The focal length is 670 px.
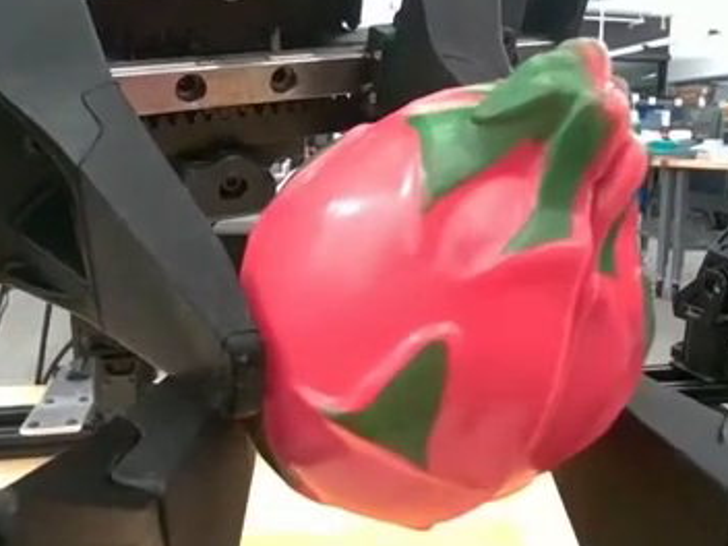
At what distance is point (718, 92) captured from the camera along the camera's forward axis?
476.4 cm

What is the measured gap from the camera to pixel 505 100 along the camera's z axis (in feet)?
0.20

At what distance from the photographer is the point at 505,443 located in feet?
0.22

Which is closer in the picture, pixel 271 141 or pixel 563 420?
pixel 563 420

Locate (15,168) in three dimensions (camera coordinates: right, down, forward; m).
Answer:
(-0.059, -0.018, 0.110)

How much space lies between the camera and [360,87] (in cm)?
15.4

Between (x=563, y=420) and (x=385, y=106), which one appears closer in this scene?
(x=563, y=420)

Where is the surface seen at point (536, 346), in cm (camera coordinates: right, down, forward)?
(1.6, 0.7, 6.4)

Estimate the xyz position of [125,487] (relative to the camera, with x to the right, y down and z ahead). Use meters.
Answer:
(-0.022, 0.019, 0.060)

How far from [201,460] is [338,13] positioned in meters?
0.11

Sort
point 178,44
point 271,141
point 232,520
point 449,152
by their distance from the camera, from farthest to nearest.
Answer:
1. point 271,141
2. point 178,44
3. point 232,520
4. point 449,152

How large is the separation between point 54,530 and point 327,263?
34mm

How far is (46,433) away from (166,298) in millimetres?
549

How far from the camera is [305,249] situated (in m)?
0.07

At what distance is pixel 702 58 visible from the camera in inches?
193.16

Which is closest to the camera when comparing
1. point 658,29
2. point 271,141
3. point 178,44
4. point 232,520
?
point 232,520

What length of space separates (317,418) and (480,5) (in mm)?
94

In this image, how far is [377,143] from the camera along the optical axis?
0.223ft

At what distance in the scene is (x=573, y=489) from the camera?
0.312ft

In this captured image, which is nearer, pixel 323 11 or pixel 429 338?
pixel 429 338

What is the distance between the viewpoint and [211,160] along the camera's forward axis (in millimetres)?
151

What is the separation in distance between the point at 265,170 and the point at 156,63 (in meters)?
0.04
